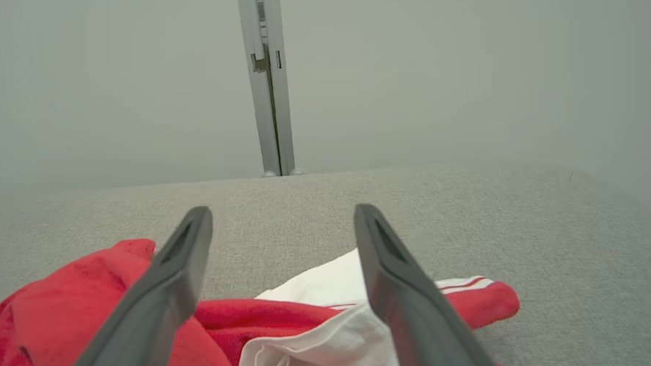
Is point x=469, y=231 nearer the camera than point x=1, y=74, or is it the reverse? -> point x=469, y=231
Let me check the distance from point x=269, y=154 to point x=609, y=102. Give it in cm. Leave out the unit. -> 67.6
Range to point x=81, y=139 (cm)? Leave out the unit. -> 76.4
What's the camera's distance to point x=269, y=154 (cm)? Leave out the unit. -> 80.7
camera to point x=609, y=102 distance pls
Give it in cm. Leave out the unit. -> 76.3
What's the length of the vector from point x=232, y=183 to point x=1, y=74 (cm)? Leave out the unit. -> 65.6
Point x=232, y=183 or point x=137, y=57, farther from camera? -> point x=137, y=57
